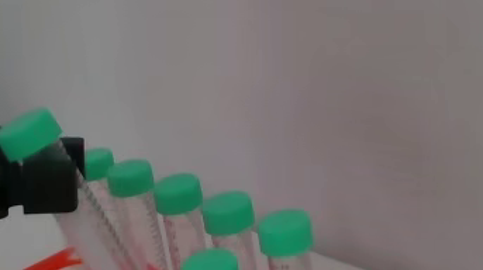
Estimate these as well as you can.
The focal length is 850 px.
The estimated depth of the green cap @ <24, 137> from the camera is 0.34 m.
